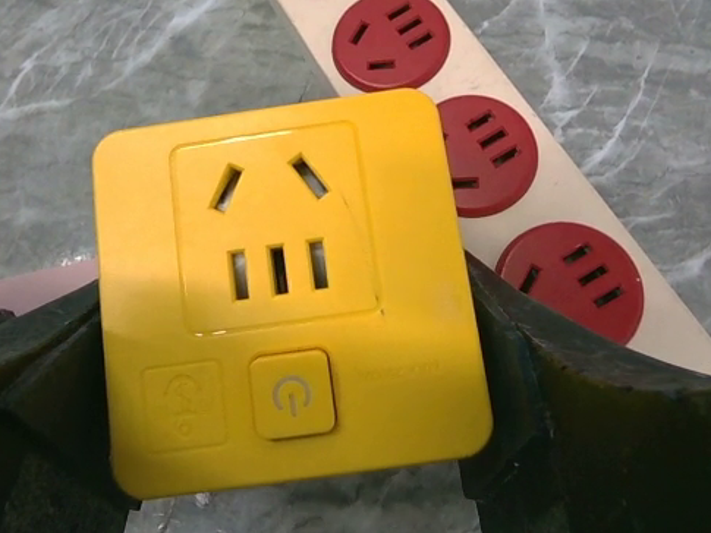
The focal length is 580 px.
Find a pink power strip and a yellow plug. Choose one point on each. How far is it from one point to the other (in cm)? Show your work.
Pink power strip: at (371, 19), depth ≈ 18.2 cm
Yellow plug: at (290, 334), depth ≈ 8.9 cm
Offset across the image ≈ 7.8 cm
Depth offset = 18.2 - 8.9 = 9.3 cm
Straight-line distance = √(offset across the image² + depth offset²) = √(7.8² + 9.3²) = 12.1 cm
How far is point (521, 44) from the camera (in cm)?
21.3
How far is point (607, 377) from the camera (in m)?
0.07
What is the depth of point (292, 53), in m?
0.22
